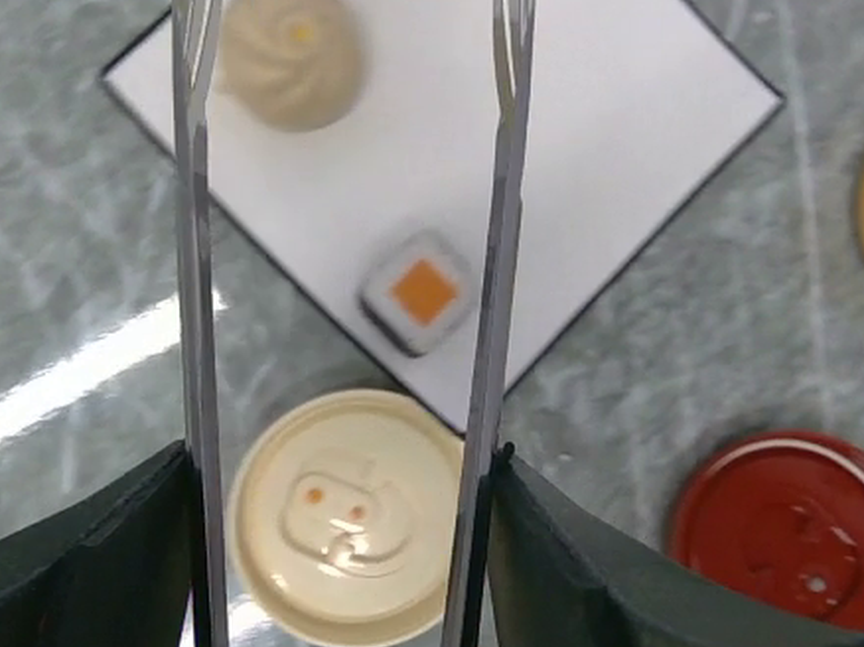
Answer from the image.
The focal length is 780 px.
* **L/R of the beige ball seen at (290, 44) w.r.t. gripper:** left
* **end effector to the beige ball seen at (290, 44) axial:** 20.1 centimeters
